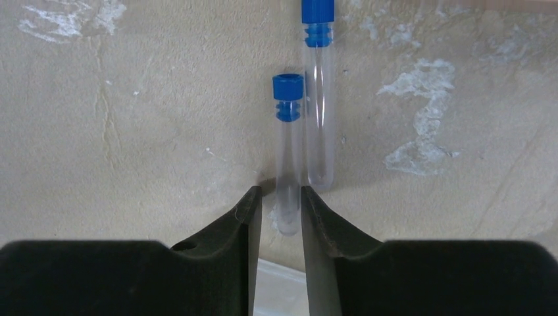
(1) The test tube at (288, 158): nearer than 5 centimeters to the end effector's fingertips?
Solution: Yes
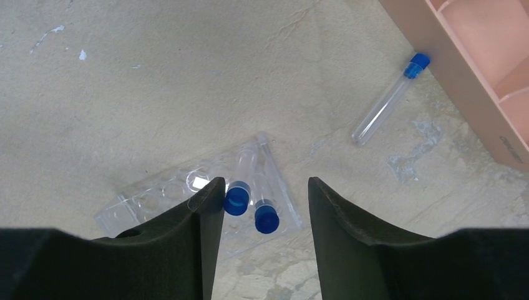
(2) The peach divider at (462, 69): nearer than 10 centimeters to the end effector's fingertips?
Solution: No
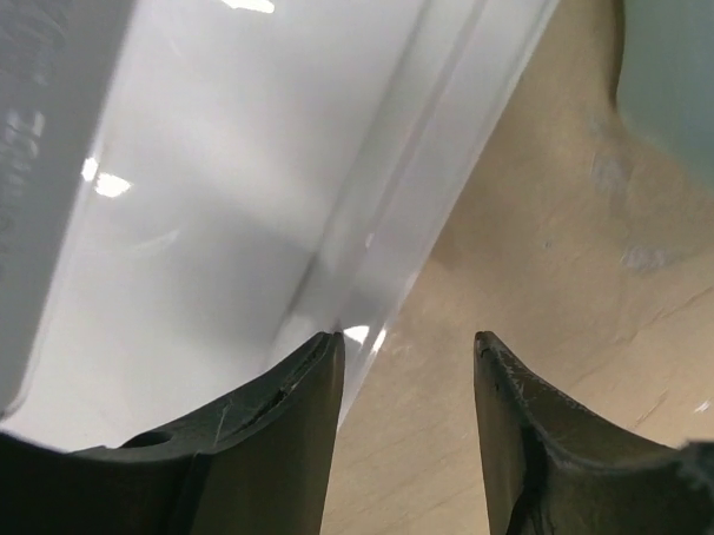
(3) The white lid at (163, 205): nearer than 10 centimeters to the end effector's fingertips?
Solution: Yes
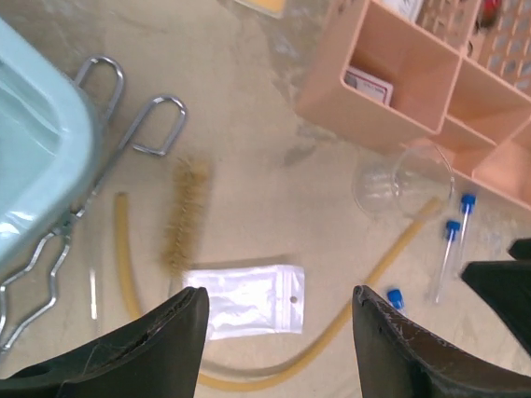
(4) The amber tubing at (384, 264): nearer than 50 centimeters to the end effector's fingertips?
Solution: Yes
